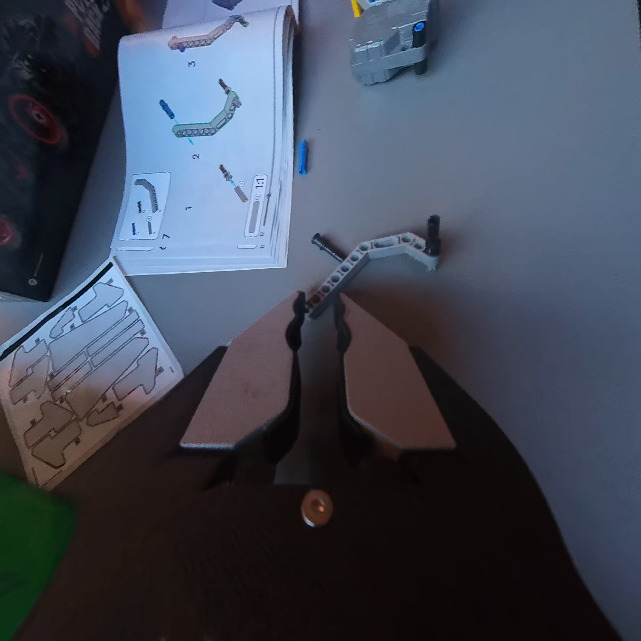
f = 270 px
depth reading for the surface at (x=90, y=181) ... 0.22 m
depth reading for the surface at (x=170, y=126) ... 0.20 m
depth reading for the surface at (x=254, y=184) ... 0.18 m
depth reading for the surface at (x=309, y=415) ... 0.14 m
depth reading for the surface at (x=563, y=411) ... 0.12 m
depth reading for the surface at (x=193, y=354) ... 0.17 m
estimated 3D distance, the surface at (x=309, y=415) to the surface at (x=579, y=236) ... 0.17 m
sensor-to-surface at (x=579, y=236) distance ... 0.14 m
